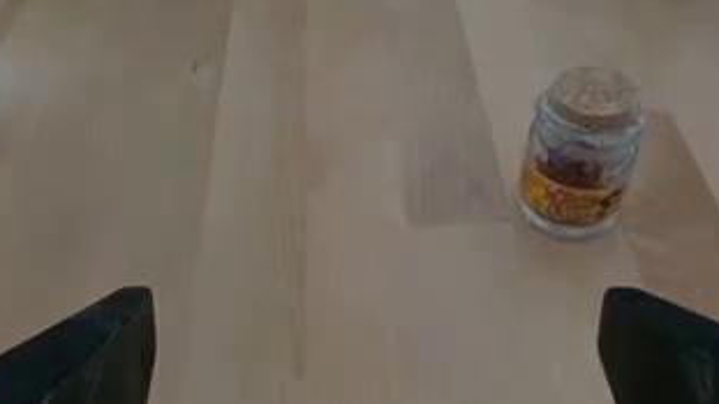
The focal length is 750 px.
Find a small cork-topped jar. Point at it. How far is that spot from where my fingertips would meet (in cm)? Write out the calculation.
Where the fingertips would meet: pixel (382, 326), depth ≈ 11.0 cm
Small cork-topped jar: pixel (588, 118), depth ≈ 26.2 cm
Ahead = object depth - fingertip depth = 26.2 - 11.0 = 15.2 cm
Right of the fingertips ≈ 8.6 cm
Down from the fingertips ≈ -4.6 cm
Distance = sqrt(ahead^2 + right^2 + down^2) = sqrt(15.2^2 + 8.6^2 + (-4.6)^2) = 18.1 cm
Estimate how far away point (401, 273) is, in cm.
28.6
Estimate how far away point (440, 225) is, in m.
0.302
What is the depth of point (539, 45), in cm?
38.5
